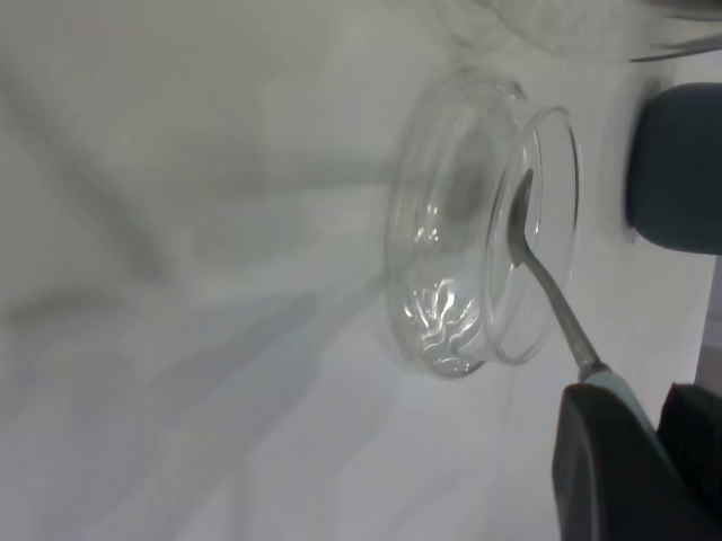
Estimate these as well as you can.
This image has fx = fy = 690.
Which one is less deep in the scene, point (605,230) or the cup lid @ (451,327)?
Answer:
cup lid @ (451,327)
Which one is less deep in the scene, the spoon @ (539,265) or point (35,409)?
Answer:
point (35,409)
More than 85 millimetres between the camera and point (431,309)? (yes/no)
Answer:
yes
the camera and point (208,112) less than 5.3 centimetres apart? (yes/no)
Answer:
no
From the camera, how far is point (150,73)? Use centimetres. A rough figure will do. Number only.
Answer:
11
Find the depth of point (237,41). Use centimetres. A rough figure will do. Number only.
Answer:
13
